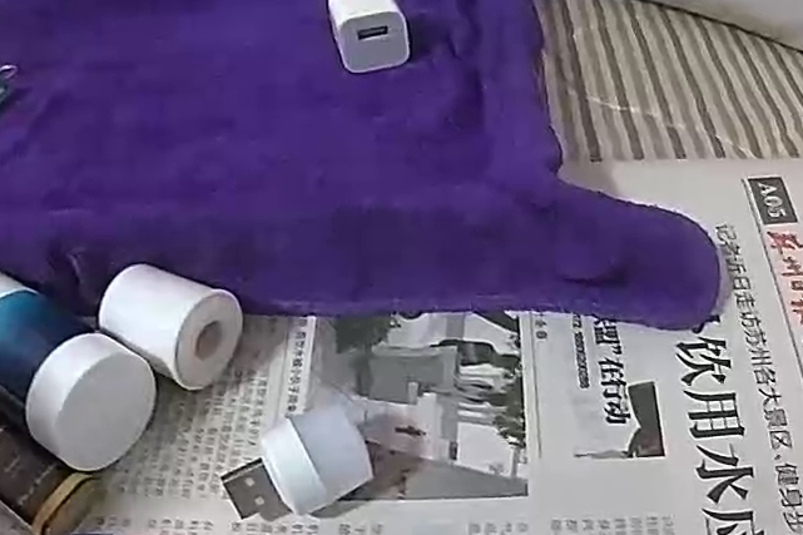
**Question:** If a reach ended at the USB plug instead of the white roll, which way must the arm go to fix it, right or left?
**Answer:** left

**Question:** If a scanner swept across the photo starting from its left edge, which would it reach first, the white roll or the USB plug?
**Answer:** the white roll

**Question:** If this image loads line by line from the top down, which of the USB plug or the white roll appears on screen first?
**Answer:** the white roll

